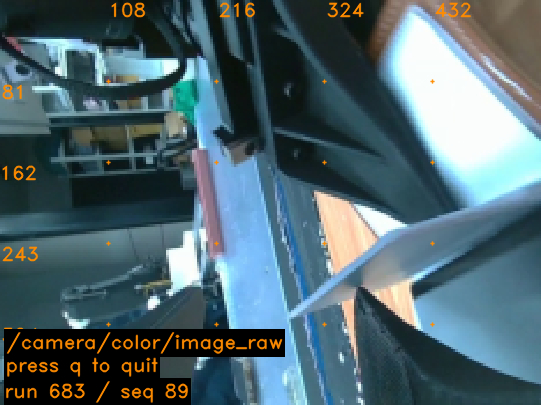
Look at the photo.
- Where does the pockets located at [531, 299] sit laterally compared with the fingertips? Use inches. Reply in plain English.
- 2.9 inches to the right, approximately.
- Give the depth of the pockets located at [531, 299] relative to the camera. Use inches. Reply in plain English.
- 4.8 inches or so.
